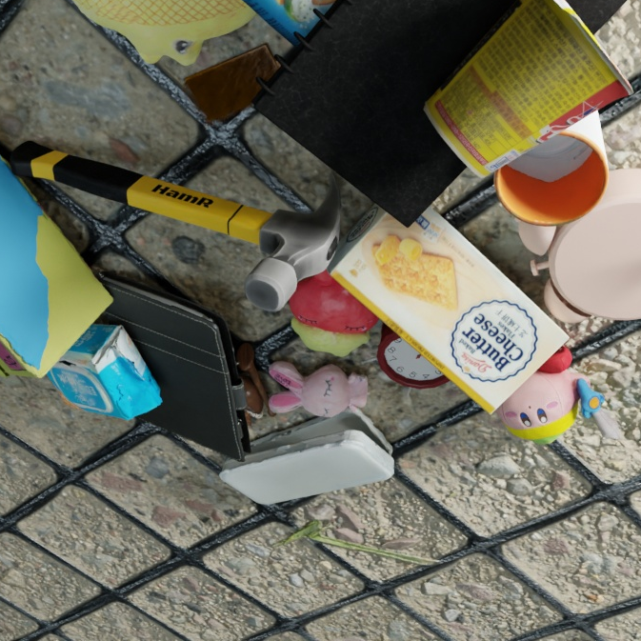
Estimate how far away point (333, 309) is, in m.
0.833
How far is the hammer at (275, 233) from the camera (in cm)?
76.8
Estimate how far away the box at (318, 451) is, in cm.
101.9
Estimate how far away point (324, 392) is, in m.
0.914
